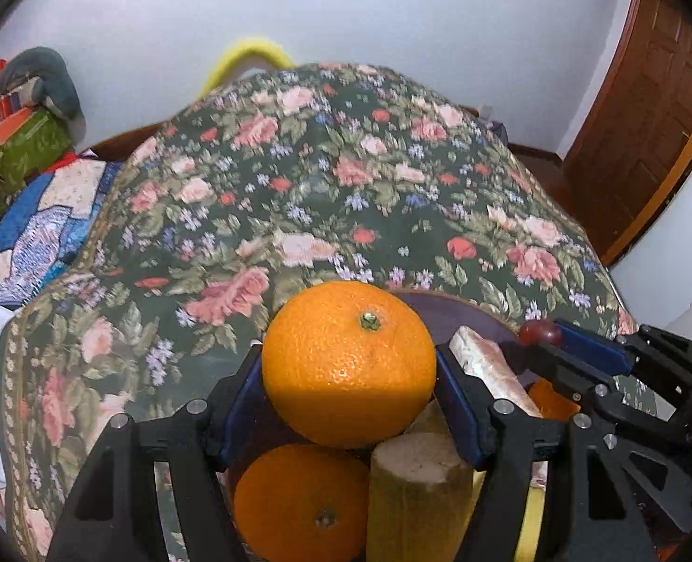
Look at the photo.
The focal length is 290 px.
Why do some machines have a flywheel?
A flywheel stores energy as it spins, which helps keep the machine's speed steady.
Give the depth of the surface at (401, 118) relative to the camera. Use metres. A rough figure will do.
0.38 meters.
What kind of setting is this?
It is an indoor room with pale walls and a table covered by a floral cloth.
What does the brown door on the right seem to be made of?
Wood
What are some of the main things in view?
Orange fruits, a plate, a gripper, a floral tablecloth, a door
